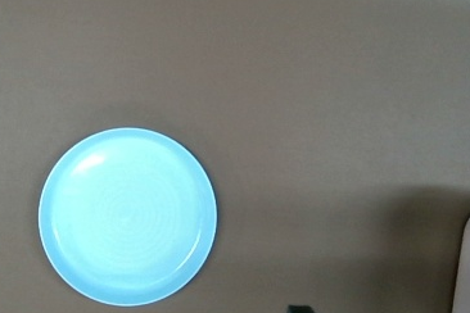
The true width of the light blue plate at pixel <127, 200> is 7.3 inches.
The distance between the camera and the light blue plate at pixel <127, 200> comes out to 21.0 inches.
